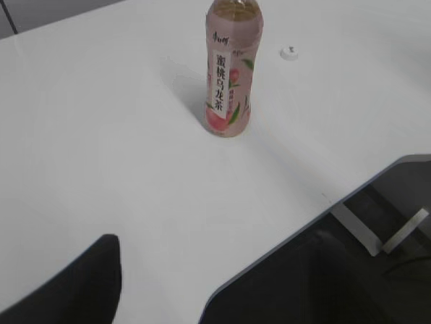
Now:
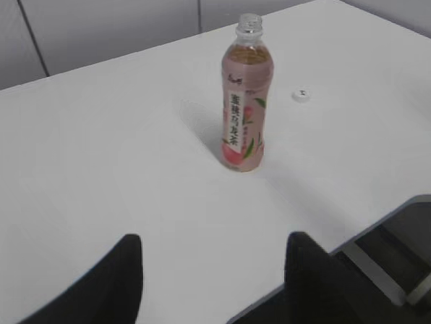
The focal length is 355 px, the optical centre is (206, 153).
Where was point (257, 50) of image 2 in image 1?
[246, 4]
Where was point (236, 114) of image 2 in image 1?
[222, 77]
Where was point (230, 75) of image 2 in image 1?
[215, 33]
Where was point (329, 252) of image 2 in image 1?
[316, 217]
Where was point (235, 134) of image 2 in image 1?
[220, 98]
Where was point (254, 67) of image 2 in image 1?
[242, 24]
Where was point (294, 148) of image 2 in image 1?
[281, 111]
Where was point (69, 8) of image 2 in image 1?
out of view
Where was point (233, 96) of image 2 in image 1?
[218, 56]
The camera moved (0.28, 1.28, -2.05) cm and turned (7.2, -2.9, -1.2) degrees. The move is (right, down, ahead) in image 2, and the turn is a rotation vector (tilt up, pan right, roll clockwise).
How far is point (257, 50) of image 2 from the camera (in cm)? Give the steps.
Same point in image 1: (246, 4)
Lens distortion: small
Corrected for the turn = (246, 4) rotated by (-7.2, 2.9, 1.2) degrees = (265, 54)
Disparity in x = 265 - 257 = 8 px, too small to triangulate
Depth ~ 39.6 cm
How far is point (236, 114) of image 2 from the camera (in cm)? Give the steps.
Same point in image 1: (222, 77)
Lens distortion: small
Corrected for the turn = (222, 77) rotated by (-7.2, 2.9, 1.2) degrees = (241, 123)
Disparity in y = 123 - 114 = 9 px, too small to triangulate
Depth ~ 43.8 cm
